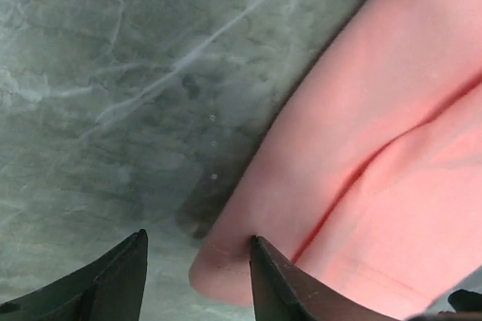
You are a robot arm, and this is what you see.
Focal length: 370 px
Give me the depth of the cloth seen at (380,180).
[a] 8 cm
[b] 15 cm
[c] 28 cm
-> [b]
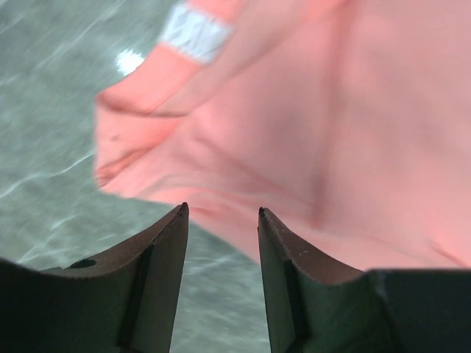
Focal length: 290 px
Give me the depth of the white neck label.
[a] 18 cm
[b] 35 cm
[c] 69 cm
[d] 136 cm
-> [a]
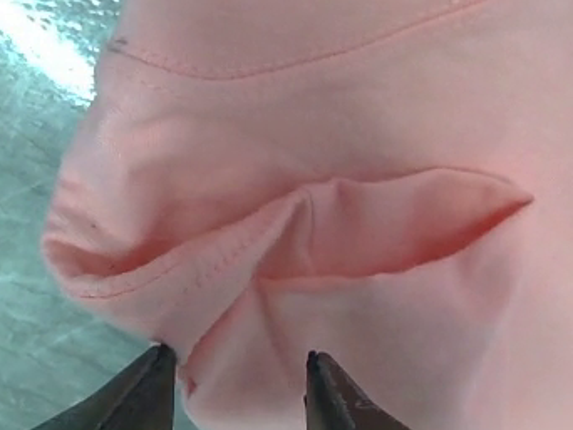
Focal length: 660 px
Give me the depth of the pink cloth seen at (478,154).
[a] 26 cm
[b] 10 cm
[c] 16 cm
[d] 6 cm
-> [c]
